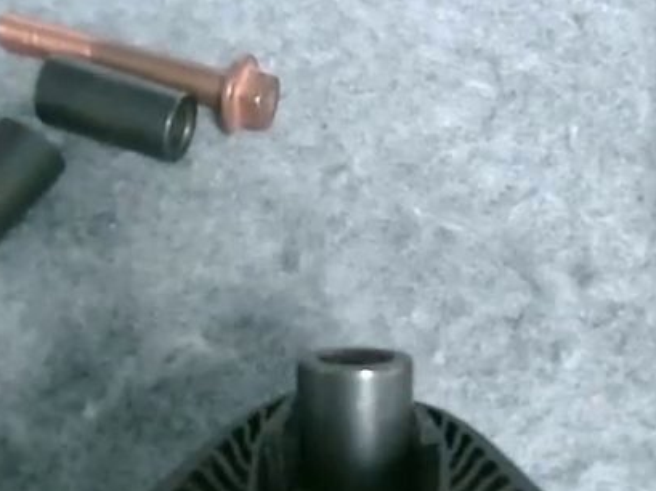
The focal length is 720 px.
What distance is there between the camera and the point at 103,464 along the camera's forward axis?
15.0 cm

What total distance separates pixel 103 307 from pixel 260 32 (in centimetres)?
9.0

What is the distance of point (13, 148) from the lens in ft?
0.563

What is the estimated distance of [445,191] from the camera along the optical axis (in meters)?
0.187

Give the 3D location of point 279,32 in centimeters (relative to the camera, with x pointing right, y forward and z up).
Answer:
(-1.3, 20.9, 6.0)

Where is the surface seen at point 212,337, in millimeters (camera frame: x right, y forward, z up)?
(-26, 164, -21)

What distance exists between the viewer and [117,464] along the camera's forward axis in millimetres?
150

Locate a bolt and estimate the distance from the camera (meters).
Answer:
(133, 63), 0.189 meters

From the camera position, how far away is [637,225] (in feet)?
0.607

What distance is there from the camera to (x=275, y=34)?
20.8cm

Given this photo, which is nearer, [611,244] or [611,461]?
[611,461]

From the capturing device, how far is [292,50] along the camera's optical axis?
20.6 cm

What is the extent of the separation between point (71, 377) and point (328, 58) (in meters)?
0.108

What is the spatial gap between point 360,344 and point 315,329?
1.1cm

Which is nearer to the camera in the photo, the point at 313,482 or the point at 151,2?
the point at 313,482

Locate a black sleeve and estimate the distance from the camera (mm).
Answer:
(356, 440), 111 mm

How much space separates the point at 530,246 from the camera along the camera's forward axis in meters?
0.180
